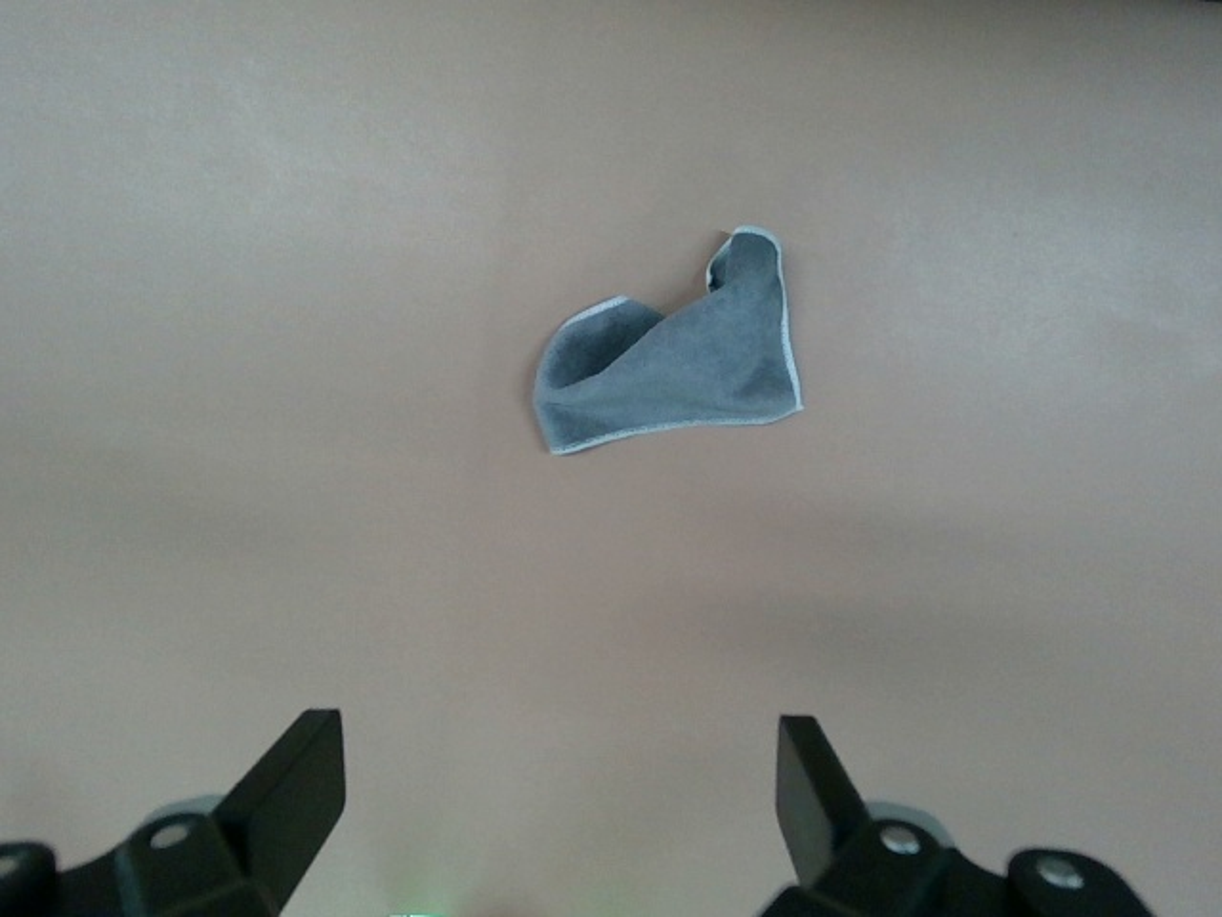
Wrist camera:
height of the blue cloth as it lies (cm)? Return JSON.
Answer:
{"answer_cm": 6}
